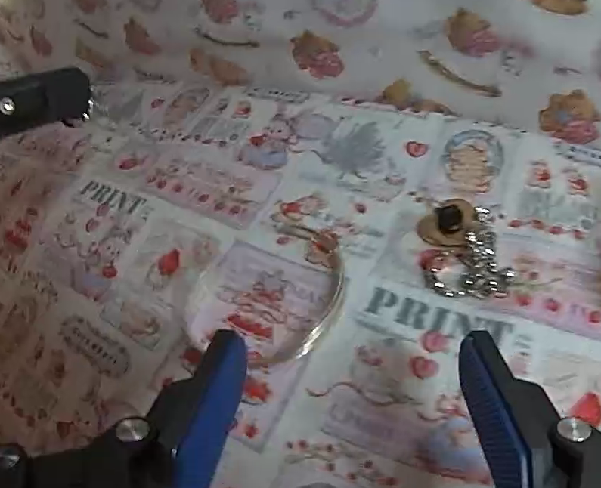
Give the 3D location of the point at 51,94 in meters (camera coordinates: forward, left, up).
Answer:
(0.139, 0.089, 0.050)

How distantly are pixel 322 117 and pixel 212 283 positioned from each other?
0.103m

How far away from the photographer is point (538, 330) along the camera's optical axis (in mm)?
144

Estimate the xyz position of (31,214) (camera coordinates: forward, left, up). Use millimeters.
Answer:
(256, 170, 16)

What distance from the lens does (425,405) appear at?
0.142 metres

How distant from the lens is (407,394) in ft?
0.479

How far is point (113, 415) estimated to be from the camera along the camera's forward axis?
0.544 ft

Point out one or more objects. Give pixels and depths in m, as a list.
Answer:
- printed cloth (282, 467): 0.143 m

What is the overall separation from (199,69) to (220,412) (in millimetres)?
239

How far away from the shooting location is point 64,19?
293 millimetres

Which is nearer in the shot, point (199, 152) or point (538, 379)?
point (538, 379)

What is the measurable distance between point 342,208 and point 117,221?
114 millimetres

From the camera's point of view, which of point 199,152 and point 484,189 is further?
point 199,152

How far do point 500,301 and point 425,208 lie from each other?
0.053 meters

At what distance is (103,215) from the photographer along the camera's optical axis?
0.751 feet

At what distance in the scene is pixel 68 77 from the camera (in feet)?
0.475

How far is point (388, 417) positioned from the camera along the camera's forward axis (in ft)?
0.470

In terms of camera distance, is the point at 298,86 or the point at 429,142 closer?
the point at 429,142
